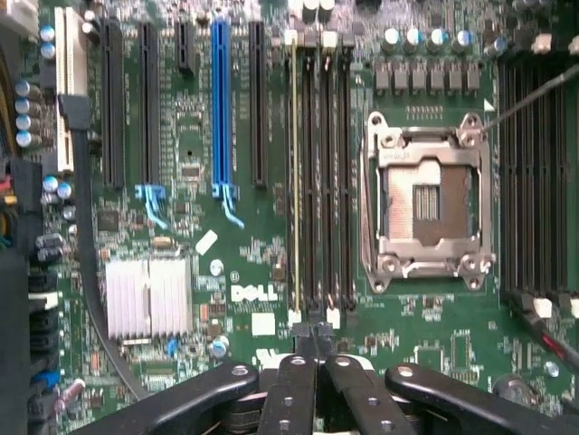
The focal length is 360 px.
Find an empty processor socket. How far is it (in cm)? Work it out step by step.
Position in the image: (424, 203)
Opposite edges: (426, 127), (429, 276)
Size in pixels = sqrt((429 - 426)**2 + (276 - 127)**2) = 149 px
Physical size ~ 8.4 cm
Depth = focal length * physical size / size in pixels = 360 * 8.4 / 149 = 20.3 cm
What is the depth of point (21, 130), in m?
0.196
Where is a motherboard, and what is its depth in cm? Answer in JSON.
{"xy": [235, 263], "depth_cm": 20.2}
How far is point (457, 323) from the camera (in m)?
0.206
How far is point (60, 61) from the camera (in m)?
0.186
